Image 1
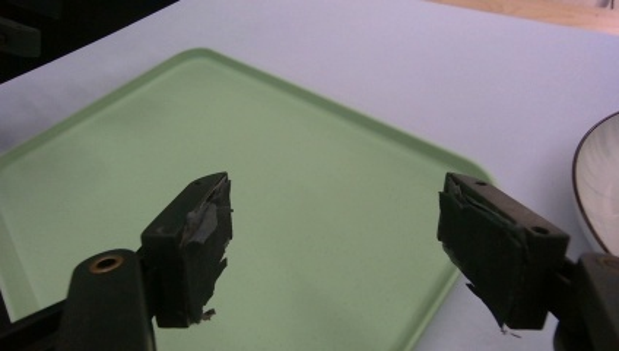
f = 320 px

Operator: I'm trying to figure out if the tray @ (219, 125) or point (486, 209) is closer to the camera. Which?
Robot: point (486, 209)
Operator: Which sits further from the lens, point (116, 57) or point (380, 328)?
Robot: point (116, 57)
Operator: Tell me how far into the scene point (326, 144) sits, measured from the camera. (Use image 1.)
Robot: 264 mm
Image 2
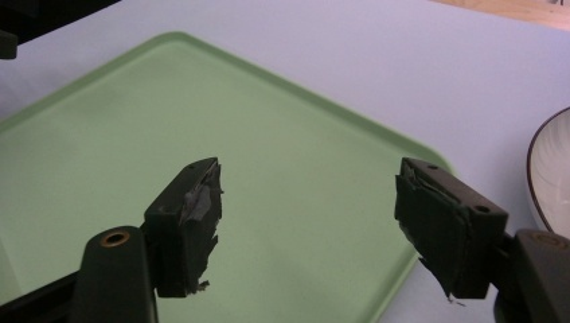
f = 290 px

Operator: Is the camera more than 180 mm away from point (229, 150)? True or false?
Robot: true
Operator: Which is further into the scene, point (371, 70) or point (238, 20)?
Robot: point (238, 20)
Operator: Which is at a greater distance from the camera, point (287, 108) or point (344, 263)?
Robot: point (287, 108)
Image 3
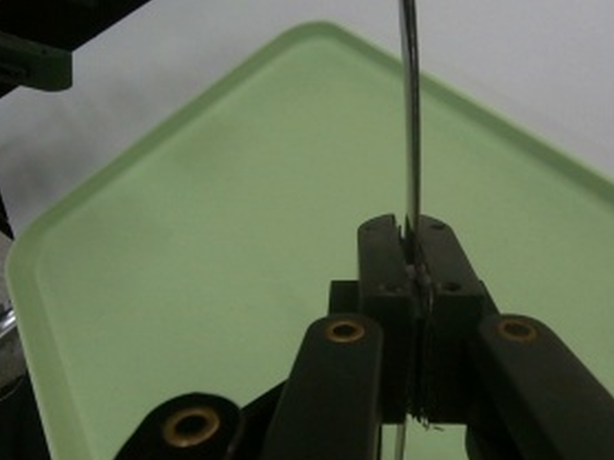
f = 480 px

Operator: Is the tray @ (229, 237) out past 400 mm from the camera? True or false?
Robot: false
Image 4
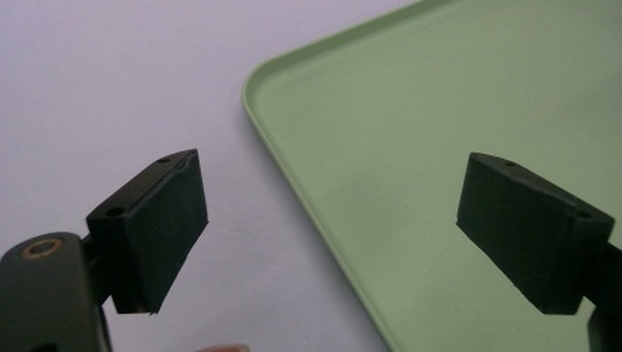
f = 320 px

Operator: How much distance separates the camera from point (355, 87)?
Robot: 228 mm
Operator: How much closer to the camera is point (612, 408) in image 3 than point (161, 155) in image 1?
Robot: 237 mm
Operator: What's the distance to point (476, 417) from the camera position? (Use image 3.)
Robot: 74 mm
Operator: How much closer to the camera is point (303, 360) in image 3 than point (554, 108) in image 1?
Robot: 187 mm
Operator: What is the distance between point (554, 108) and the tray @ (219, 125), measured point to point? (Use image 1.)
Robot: 287 mm
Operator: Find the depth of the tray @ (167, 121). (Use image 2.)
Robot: 284 mm
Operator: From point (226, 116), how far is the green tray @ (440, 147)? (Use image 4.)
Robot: 144 mm
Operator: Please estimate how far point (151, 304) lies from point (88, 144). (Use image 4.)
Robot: 174 mm
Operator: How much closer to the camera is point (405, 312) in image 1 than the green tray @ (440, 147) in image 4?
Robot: 34 mm
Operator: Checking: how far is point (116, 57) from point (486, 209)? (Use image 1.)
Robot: 502 mm
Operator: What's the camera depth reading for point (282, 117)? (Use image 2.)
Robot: 266 mm
